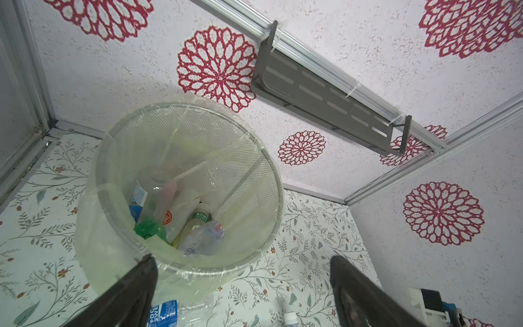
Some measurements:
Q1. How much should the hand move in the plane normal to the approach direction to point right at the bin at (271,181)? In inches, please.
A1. Right by 1.6 in; down by 3.6 in

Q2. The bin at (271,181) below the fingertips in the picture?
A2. No

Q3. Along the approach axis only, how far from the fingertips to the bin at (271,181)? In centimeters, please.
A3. ~21.9 cm

